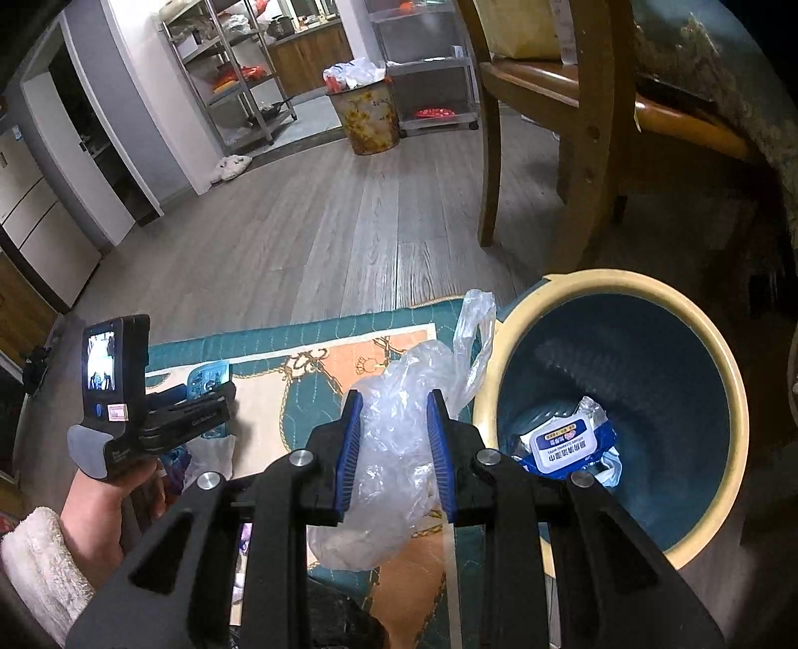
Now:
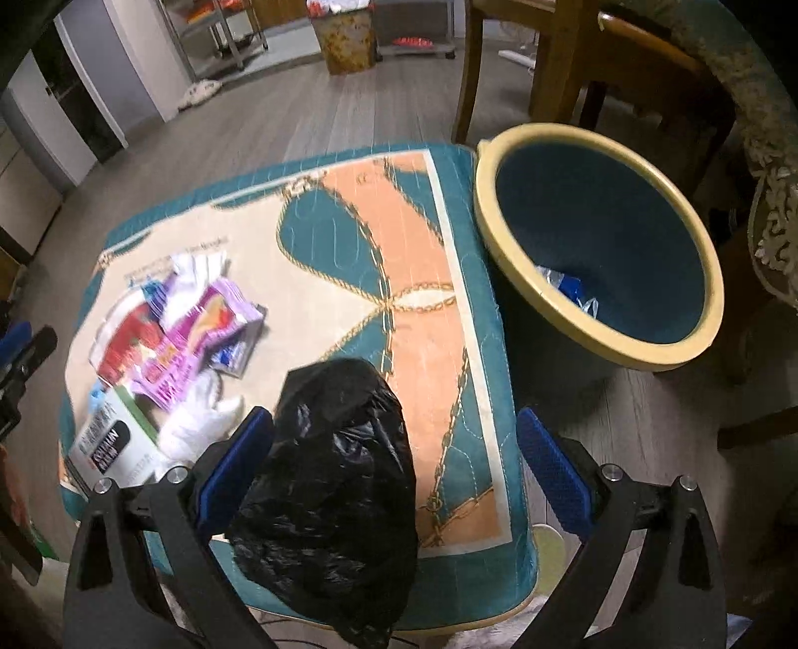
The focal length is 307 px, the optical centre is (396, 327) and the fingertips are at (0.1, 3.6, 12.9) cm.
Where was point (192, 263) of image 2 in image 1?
[204, 448]
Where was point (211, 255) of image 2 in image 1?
[221, 441]
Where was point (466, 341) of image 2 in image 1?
[445, 569]
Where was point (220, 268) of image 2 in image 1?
[229, 456]
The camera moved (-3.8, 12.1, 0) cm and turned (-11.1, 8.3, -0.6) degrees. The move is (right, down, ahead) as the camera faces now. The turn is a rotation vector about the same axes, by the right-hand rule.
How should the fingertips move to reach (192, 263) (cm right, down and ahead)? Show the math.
Match in image 1: (204, 448)
Lens distortion: too large to triangulate
Depth by eye ~ 21.9 cm
Right of the camera ~ -17.6 cm
Down from the camera ~ -5.5 cm
From the fingertips = (right, down, depth) - fingertips = (-17.6, -5.5, 21.9) - (0.1, 3.6, 12.9) = (-17.7, -9.1, 9.0) cm
If I closed now, would that point be between the fingertips? no
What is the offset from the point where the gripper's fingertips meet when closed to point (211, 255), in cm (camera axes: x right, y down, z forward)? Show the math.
Match in image 1: (221, 441)
Lens distortion: too large to triangulate
Depth by eye ~ 23.7 cm
Right of the camera ~ -16.7 cm
Down from the camera ~ -6.5 cm
From the fingertips = (right, down, depth) - fingertips = (-16.7, -6.5, 23.7) - (0.1, 3.6, 12.9) = (-16.8, -10.1, 10.8) cm
If I closed now, would that point be between the fingertips? no
